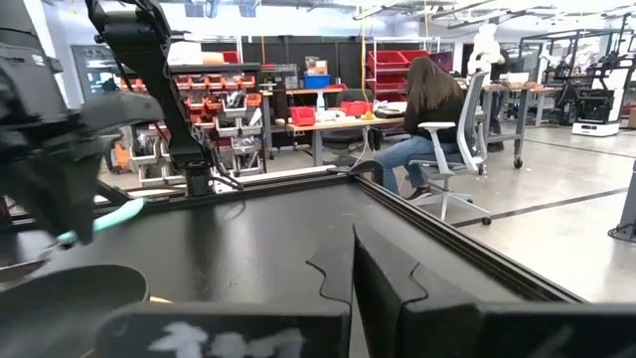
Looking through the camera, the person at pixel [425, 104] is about 2.11 metres away.
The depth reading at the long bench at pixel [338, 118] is 2.69 metres.
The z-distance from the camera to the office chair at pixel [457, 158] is 2.25 metres.
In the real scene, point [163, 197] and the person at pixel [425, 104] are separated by 1.83 metres, point to point.
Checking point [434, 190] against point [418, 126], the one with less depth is point [418, 126].
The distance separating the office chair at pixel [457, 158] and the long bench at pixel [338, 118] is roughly 0.99 metres.
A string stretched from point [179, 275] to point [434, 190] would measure 2.49 metres.
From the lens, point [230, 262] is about 0.48 metres away.
